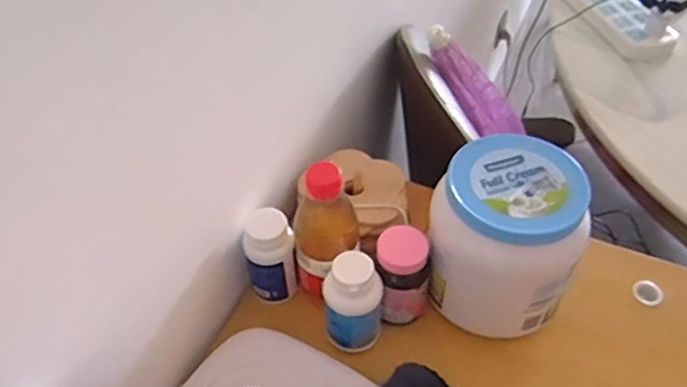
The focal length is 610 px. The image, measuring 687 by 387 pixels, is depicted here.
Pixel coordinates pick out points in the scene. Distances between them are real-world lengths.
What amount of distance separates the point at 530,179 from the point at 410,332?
0.634 ft

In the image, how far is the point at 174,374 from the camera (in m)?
0.589

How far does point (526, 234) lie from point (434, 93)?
0.297 m

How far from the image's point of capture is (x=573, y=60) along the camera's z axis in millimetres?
1039

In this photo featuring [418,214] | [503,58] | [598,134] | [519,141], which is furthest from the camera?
[503,58]

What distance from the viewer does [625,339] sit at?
2.061 feet

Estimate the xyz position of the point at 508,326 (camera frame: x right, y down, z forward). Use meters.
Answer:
(0.159, 0.128, 0.585)

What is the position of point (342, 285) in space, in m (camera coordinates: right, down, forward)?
(-0.001, 0.080, 0.531)

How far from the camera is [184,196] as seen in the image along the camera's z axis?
1246 millimetres

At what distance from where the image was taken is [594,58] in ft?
3.442

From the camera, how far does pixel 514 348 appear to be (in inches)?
23.71

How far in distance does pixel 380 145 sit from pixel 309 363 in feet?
1.575

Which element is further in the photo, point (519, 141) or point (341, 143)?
point (341, 143)

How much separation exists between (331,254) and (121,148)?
2.580ft

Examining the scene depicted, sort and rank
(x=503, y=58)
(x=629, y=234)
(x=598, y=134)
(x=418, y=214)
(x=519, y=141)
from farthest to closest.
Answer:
(x=503, y=58), (x=629, y=234), (x=598, y=134), (x=418, y=214), (x=519, y=141)

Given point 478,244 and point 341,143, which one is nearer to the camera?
point 478,244

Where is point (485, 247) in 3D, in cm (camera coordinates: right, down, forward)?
(12.2, 4.7, 52.2)

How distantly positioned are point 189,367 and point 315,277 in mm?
152

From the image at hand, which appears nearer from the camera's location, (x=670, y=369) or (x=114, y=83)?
(x=670, y=369)

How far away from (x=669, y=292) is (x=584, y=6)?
0.664 m

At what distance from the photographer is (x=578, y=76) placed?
1013 millimetres

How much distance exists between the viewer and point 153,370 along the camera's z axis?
1.917ft

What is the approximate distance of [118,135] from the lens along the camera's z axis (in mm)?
1206
